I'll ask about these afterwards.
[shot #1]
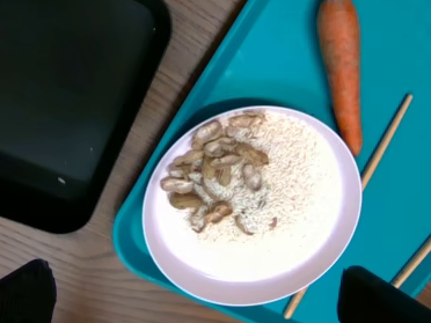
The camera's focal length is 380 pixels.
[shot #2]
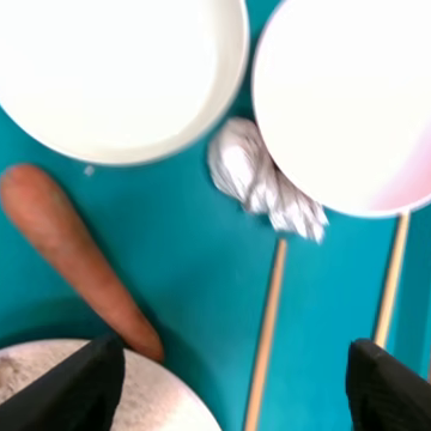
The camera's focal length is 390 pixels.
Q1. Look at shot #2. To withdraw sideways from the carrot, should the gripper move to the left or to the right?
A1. right

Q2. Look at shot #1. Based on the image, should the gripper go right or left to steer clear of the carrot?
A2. left

